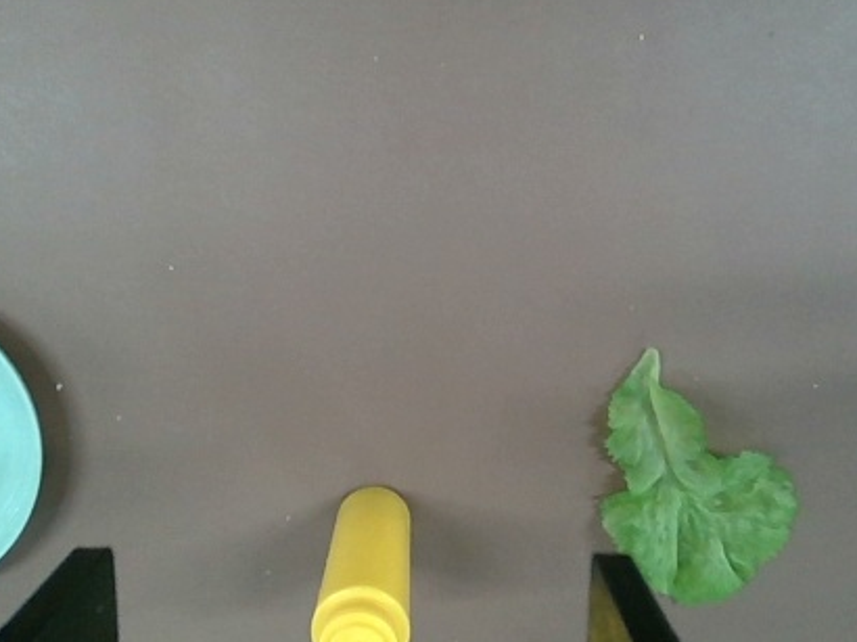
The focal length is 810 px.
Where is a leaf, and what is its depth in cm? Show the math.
Pixel: (697, 515)
Endpoints: (609, 427), (757, 565)
Apparent span = √((757 − 609)² + (565 − 427)²) = 202 px
Actual span ≈ 13.4 cm
Distance = focal length × actual span / apparent span = 810 × 13.4 / 202 = 53.7 cm
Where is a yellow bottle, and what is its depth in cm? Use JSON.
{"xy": [358, 628], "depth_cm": 37.3}
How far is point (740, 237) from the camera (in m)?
0.495
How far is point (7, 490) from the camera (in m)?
0.510
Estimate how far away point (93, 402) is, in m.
0.512
